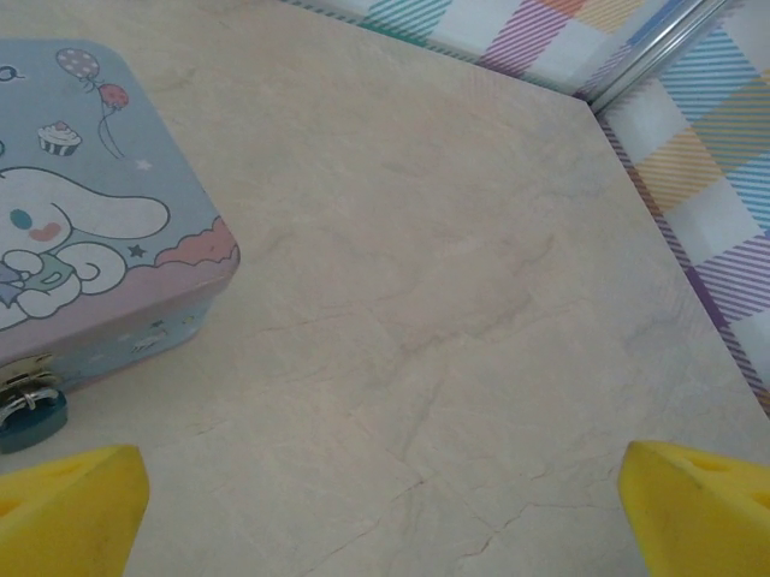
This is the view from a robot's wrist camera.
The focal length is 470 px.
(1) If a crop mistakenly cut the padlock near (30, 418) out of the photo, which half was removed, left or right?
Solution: left
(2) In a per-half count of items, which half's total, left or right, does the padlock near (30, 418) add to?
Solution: left
